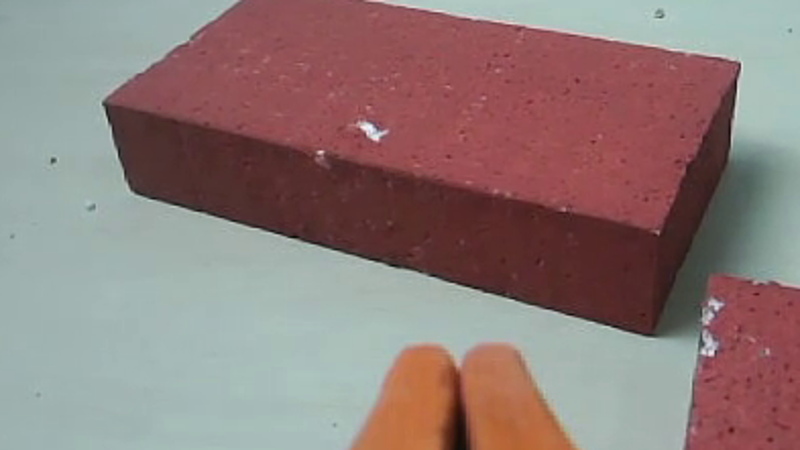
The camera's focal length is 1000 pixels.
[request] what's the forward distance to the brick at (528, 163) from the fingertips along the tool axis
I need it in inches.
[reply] 9.4 inches forward.
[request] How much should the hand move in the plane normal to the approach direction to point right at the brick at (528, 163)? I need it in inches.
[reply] Go 1.1 inches to the right and 2.3 inches down.
